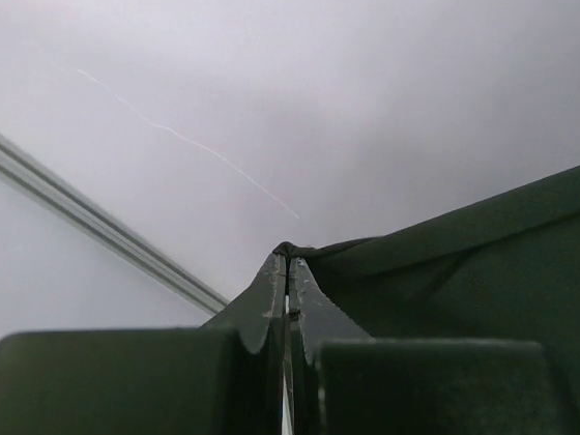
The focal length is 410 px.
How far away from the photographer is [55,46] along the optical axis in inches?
16.19

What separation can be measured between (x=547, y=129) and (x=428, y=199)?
20.2 centimetres

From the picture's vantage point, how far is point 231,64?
46.1 centimetres

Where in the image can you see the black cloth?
[480,272]

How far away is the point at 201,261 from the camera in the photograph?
0.694 meters

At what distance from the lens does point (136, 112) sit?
0.478 metres

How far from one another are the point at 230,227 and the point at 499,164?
442 mm

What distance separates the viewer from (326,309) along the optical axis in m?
0.093

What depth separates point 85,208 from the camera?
0.541m

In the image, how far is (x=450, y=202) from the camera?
684 millimetres

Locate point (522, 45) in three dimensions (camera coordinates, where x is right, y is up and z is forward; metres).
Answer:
(0.292, 0.217, 0.497)

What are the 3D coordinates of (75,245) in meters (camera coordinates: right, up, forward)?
(-0.282, -0.037, 0.530)

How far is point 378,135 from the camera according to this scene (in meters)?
0.564

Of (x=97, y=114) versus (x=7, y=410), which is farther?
(x=97, y=114)

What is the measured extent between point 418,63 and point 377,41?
0.213 ft

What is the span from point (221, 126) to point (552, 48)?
1.432 feet

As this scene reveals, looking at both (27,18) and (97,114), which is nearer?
(27,18)

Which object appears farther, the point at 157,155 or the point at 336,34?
the point at 157,155
